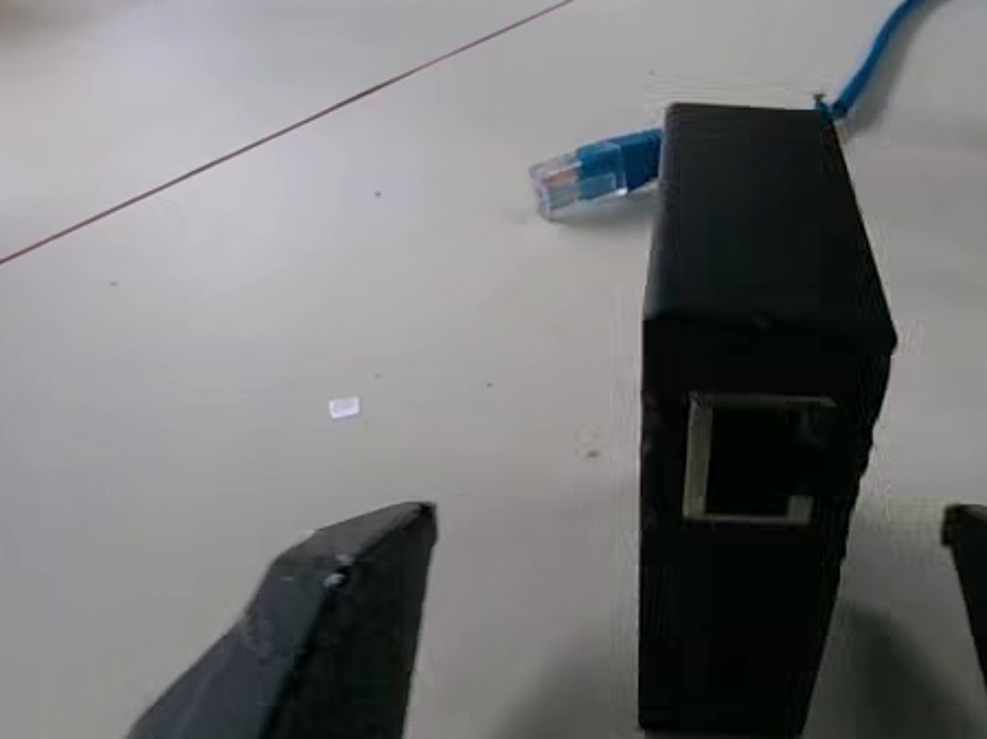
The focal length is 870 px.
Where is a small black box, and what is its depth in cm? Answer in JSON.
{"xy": [768, 323], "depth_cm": 7.4}
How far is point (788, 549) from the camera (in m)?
0.085
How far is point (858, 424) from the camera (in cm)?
7.7
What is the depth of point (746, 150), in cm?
10.2
